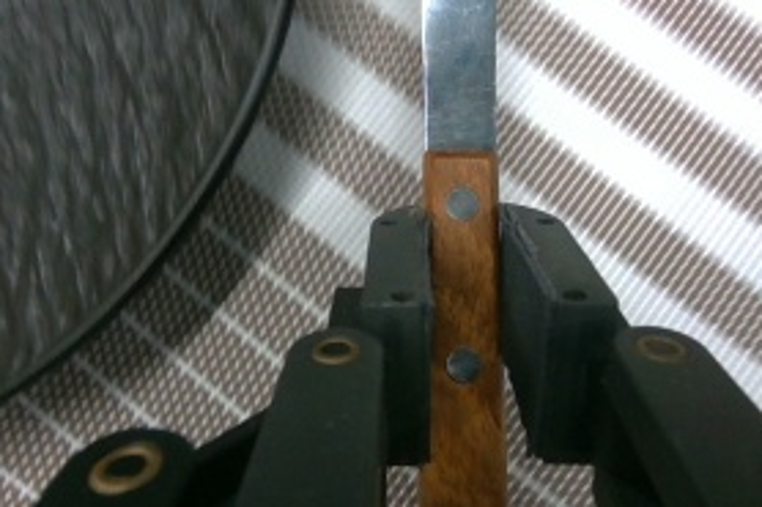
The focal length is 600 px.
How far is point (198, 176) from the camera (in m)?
0.105
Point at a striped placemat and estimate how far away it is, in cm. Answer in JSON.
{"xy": [746, 28], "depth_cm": 12.3}
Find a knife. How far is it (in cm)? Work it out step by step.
Position in the image: (464, 472)
Edge pixels: (428, 213), (497, 213)
Apparent size = 497 − 428 = 69 px
Real size ≈ 1.1 cm
Depth = focal length × real size / apparent size = 600 × 1.1 / 69 = 9.6 cm
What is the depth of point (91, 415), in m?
0.119
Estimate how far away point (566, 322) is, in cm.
7.2
